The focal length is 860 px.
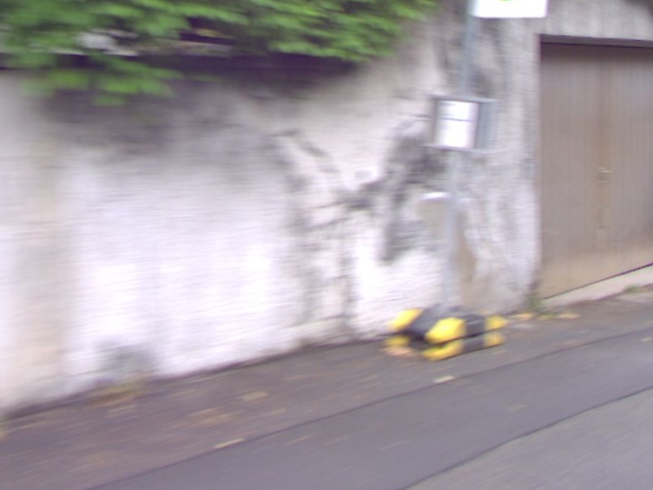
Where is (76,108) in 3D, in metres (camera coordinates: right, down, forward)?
(-1.24, -0.65, 4.12)

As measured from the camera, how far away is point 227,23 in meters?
4.39

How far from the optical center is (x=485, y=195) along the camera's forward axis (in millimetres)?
6993

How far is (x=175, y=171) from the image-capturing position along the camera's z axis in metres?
4.64

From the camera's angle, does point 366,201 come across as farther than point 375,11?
Yes

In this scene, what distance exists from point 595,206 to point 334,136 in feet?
13.7

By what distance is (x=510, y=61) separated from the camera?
282 inches

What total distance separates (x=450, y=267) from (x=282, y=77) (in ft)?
6.10

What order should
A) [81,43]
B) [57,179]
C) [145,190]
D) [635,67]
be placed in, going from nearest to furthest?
[81,43] → [57,179] → [145,190] → [635,67]

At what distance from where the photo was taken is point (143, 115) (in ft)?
14.0

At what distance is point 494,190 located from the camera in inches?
279

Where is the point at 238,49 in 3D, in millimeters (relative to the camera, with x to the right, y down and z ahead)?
(-528, -1132, 5121)

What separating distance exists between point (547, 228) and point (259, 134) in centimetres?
398

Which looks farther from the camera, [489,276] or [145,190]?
[489,276]

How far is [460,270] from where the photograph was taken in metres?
6.85

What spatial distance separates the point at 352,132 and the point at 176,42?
1.65 m

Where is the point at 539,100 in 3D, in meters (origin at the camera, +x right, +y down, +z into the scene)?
(1.73, -1.17, 7.49)

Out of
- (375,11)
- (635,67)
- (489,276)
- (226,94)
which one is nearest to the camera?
(226,94)

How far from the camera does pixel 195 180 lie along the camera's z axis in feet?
15.6

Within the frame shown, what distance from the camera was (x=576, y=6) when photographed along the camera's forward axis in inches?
309

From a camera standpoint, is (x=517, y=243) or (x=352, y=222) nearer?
(x=352, y=222)

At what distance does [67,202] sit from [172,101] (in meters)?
0.84

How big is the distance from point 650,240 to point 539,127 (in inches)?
102
